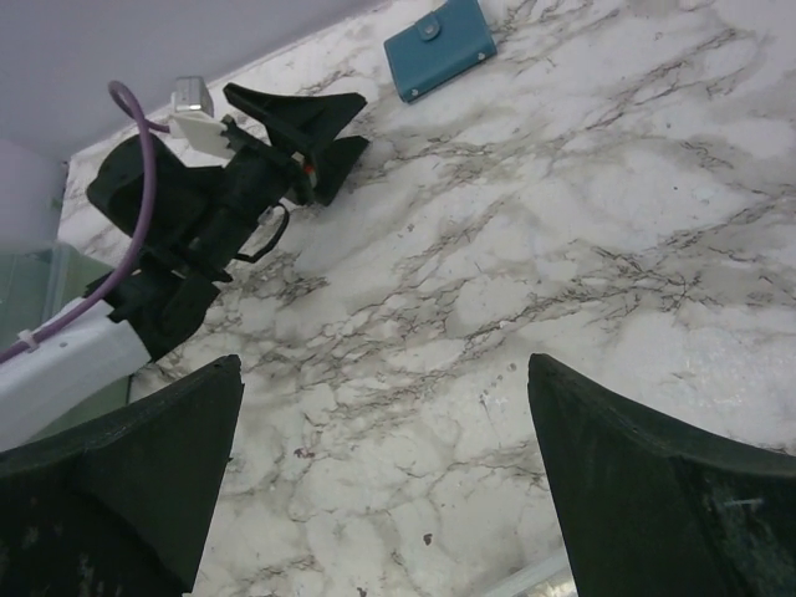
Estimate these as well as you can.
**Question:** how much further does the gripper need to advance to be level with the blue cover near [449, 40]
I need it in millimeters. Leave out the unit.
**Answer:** 421

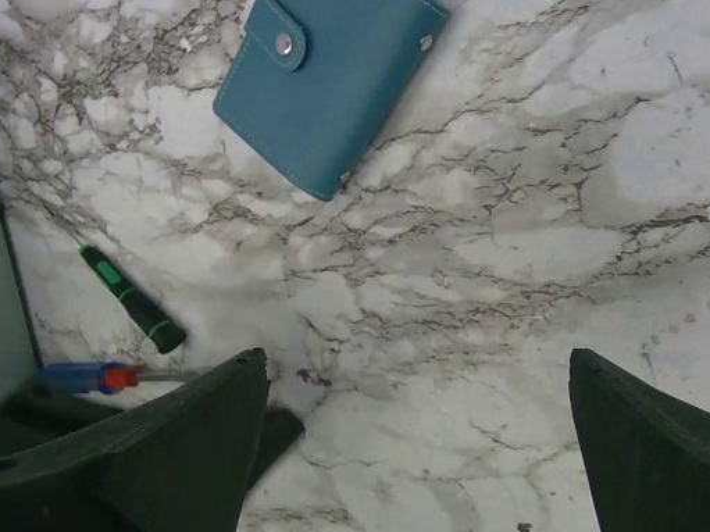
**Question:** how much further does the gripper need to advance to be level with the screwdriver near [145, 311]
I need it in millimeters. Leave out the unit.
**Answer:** 139

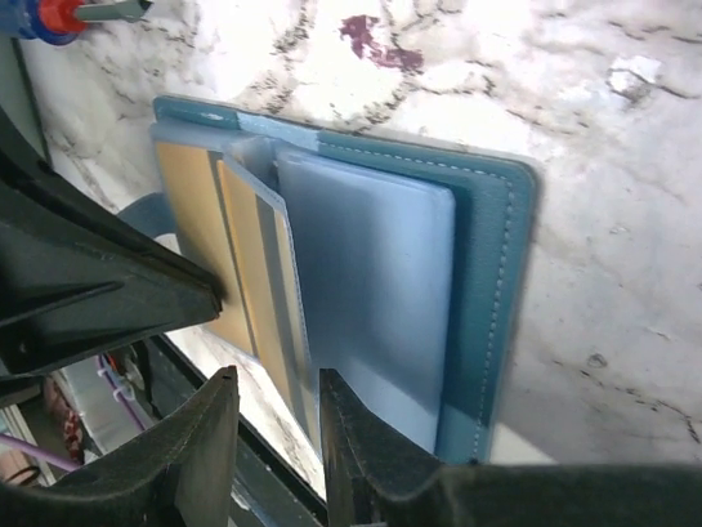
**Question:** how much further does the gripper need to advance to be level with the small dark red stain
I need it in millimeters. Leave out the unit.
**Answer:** 37

